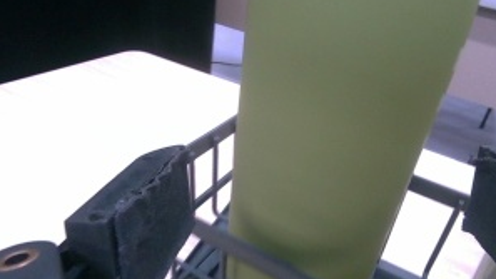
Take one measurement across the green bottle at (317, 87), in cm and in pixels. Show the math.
Physical size: about 6.2 cm
Edges: (242, 66), (434, 120)
Size in the image = sqrt((434 - 242)^2 + (120 - 66)^2) = 199 px
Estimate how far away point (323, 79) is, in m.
0.098
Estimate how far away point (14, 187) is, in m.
0.276
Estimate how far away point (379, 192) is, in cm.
11.8
